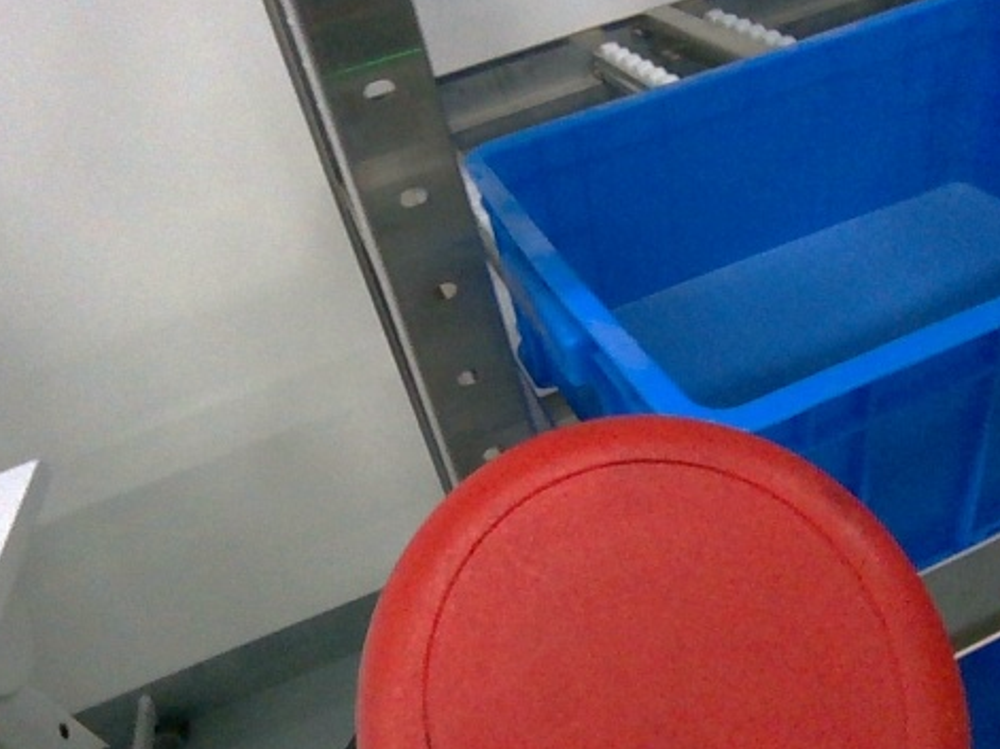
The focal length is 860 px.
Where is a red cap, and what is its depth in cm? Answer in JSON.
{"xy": [657, 650], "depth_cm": 6.7}
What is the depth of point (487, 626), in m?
0.068
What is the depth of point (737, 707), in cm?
6.6
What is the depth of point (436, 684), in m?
0.068
